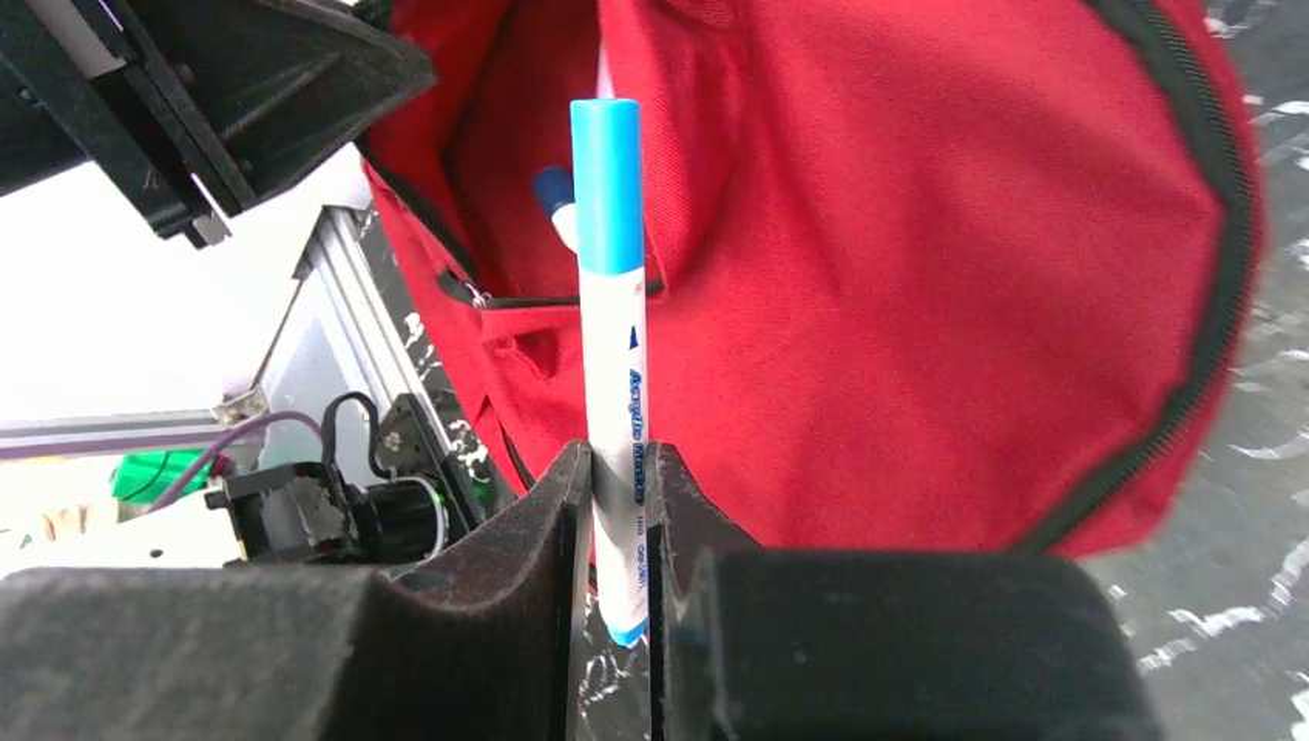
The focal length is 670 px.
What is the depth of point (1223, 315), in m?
0.148
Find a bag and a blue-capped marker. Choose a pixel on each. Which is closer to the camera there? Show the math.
Bag: pixel (951, 189), depth ≈ 19.1 cm
Blue-capped marker: pixel (607, 119), depth ≈ 11.3 cm
Compare the depths: 11.3 < 19.1
Answer: blue-capped marker
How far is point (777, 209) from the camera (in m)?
0.254
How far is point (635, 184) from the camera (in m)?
0.120
